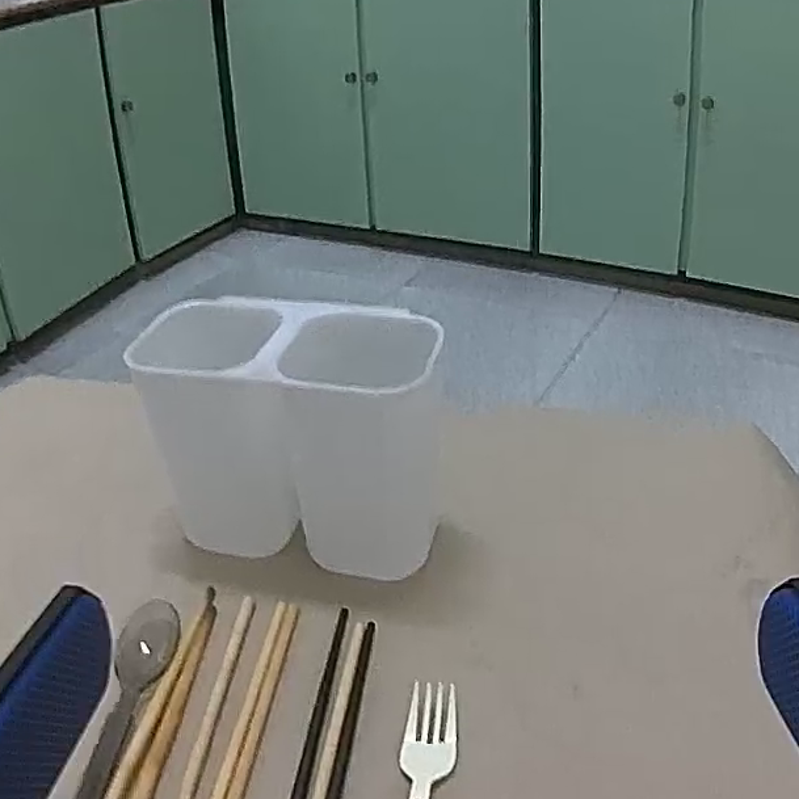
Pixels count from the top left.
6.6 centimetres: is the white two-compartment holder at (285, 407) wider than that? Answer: yes
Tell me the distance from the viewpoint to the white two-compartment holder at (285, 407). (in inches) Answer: 14.1 inches
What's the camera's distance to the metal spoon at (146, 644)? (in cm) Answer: 35.2 centimetres
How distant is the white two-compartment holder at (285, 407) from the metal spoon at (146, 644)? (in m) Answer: 0.136 metres
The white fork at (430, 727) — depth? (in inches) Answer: 12.7 inches
